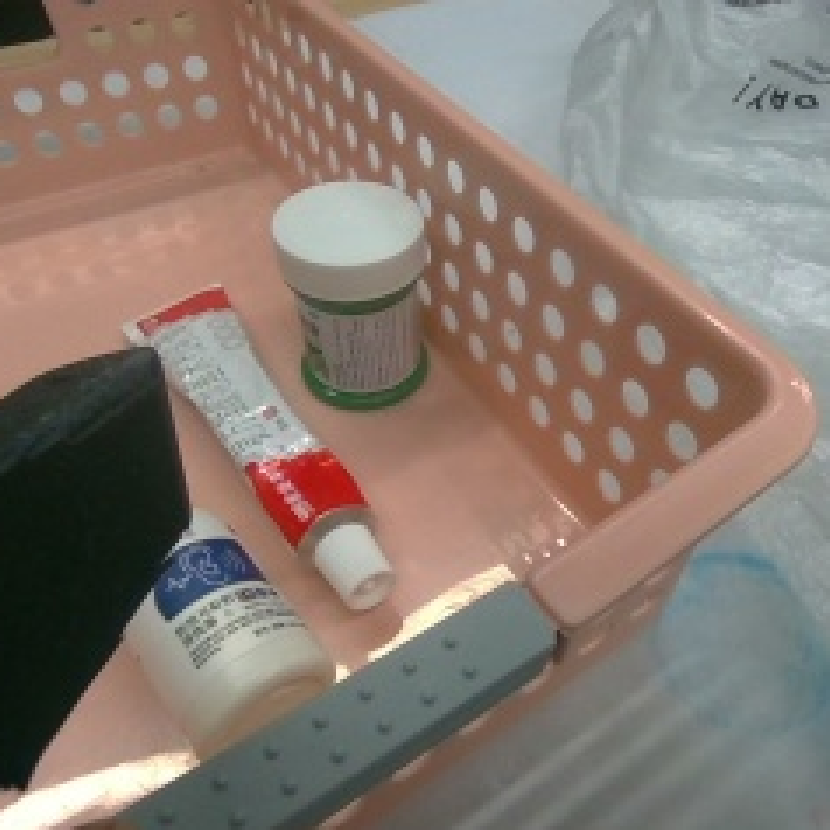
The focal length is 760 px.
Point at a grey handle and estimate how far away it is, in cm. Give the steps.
Position in the image: (358, 726)
Opposite edges: (323, 699), (375, 786)
Span in pixels = sqrt((375 - 323)^2 + (786 - 699)^2) = 101 px
Physical span: about 1.2 cm
Depth = focal length * physical span / span in pixels = 760 * 1.2 / 101 = 9.0 cm
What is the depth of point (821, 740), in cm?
17.3
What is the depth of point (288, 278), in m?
0.20
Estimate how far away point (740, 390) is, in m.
0.14
